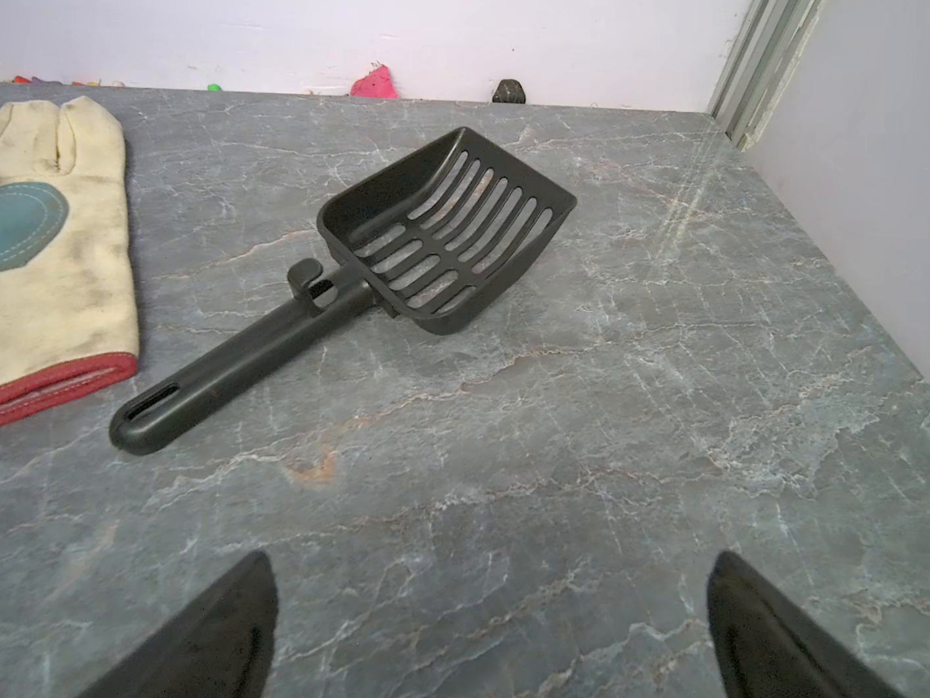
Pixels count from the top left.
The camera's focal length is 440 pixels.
The planar move that aligns the end effector with the glove at pixel (16,318) is 21.0cm to the left and 0.5cm up.
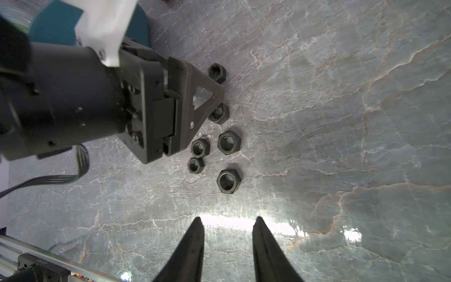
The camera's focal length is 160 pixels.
The planar move that aligns the end effector with the neighbour nut at pixel (219,115) is 0.8cm to the left and 2.7cm up.
